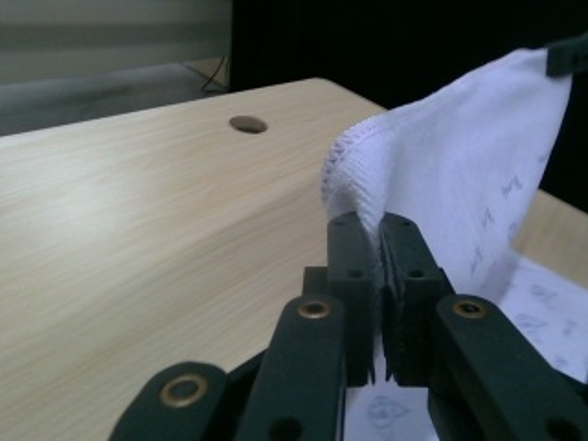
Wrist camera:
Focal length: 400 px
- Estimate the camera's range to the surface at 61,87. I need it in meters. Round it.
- About 1.75 m.
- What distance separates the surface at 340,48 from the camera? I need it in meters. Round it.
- About 1.19 m.
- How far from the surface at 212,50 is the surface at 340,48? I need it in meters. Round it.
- About 0.74 m.
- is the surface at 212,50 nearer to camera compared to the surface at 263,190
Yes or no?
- No.
